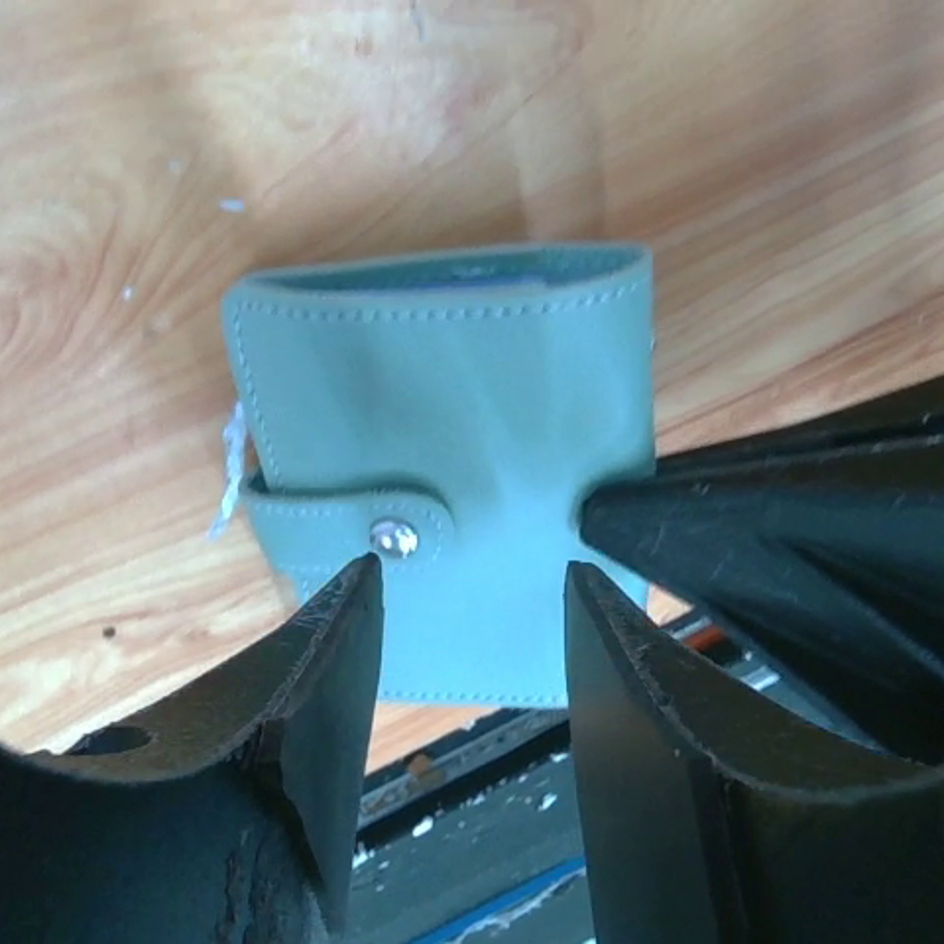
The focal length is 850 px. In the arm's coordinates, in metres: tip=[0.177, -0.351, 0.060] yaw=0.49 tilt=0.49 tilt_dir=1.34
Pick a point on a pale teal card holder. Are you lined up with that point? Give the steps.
Pale teal card holder: at (443, 378)
Where the gripper would land: (438, 522)
Gap right in the image ≈ 0.001 m
Gap up in the image ≈ 0.030 m
Image right, in the arm's axes = (cos(yaw), sin(yaw)) = (cos(0.49), sin(0.49)) = (0.882, 0.471)
Image up, in the arm's axes = (-sin(yaw), cos(yaw)) = (-0.471, 0.882)
Move = gap right * image right + gap up * image up = 0.001 * (0.882, 0.471) + 0.030 * (-0.471, 0.882) = (-0.013, 0.027) m
Target = tip + move = (0.177, -0.351) + (-0.013, 0.027) = (0.164, -0.324) m
Distance to move = sqrt((-0.013)^2 + 0.027^2) = 0.030 m
Lined up (within 0.02 m)? 0.030 >= 0.02, so no
